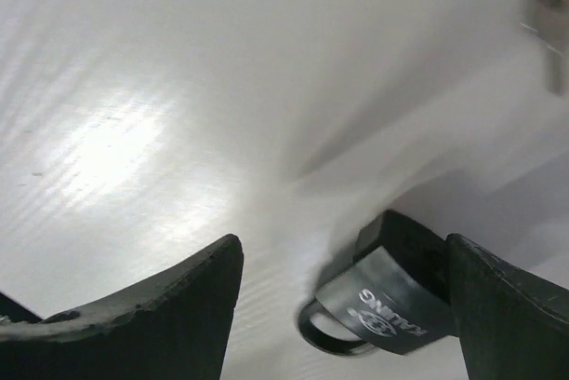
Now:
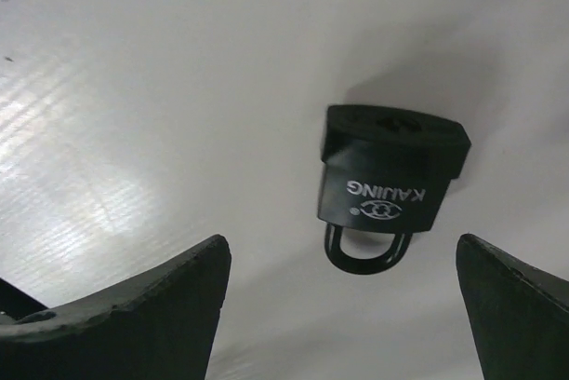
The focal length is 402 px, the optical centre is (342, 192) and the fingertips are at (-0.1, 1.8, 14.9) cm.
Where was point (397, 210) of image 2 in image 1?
[391, 332]
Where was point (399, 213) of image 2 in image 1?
[391, 335]
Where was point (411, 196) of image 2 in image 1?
[411, 329]
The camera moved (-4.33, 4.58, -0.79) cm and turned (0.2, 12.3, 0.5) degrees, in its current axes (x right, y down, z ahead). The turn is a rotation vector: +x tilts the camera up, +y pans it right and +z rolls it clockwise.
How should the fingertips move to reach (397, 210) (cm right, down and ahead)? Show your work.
Same point in image 1: (391, 332)
Lens distortion: small
Without the rotation = (391, 332) rotated by (-0.2, -12.3, -0.5) degrees = (306, 333)
Shift in y = 333 - 210 = 123 px
Pixels from centre = 333 - 192 = 141 px
Depth = (focal length * move down - pixels from centre * move ahead) / shift = (402 * 4.58 - 141 * (-0.79)) / 123 = (1841.16 - (-111.39)) / 123 = 1952.55 / 123 = 15.9 cm
Right of the camera = (x - centre x) * depth / focal length = (397 - 342) * 15.9 / 402 = 2.2 cm
Down from the camera = (y - centre y) * depth / focal length = (210 - 192) * 15.9 / 402 = 0.7 cm
From the fingertips = (right, down, depth) - fingertips = (2.2, 0.7, 15.9) - (-0.1, 1.8, 14.9) = (2.3, -1.1, 1.0) cm
Between the fingers? maybe
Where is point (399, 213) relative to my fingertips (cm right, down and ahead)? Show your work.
Same point in image 1: (391, 335)
Lens distortion: small
Without the rotation = (391, 335) rotated by (-0.2, -12.3, -0.5) degrees = (306, 336)
Shift in y = 336 - 213 = 123 px
Pixels from centre = 336 - 192 = 144 px
Depth = (focal length * move down - pixels from centre * move ahead) / shift = (402 * 4.58 - 144 * (-0.79)) / 123 = (1841.16 - (-113.76)) / 123 = 1954.92 / 123 = 15.9 cm
Right of the camera = (x - centre x) * depth / focal length = (399 - 342) * 15.9 / 402 = 2.3 cm
Down from the camera = (y - centre y) * depth / focal length = (213 - 192) * 15.9 / 402 = 0.8 cm
From the fingertips = (right, down, depth) - fingertips = (2.3, 0.8, 15.9) - (-0.1, 1.8, 14.9) = (2.4, -1.0, 1.0) cm
Between the fingers? maybe
